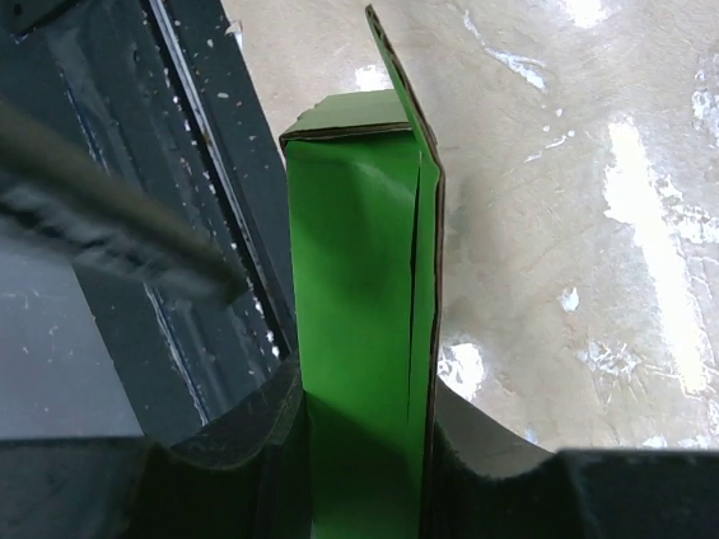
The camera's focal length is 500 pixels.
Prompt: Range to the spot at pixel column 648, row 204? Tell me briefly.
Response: 20.4 cm, roughly.

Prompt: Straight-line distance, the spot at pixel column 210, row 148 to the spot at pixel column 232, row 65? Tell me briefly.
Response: 4.2 cm

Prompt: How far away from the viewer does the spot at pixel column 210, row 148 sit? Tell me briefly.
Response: Maybe 26.3 cm.

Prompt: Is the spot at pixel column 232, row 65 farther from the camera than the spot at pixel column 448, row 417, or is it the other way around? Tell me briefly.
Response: The spot at pixel column 232, row 65 is the farther one.

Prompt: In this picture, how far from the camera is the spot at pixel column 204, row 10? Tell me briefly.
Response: Maybe 25.1 cm.

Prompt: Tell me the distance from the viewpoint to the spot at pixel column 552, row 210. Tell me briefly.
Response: That's 21.7 cm.

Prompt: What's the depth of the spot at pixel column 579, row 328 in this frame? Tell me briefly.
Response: The spot at pixel column 579, row 328 sits about 22.2 cm away.

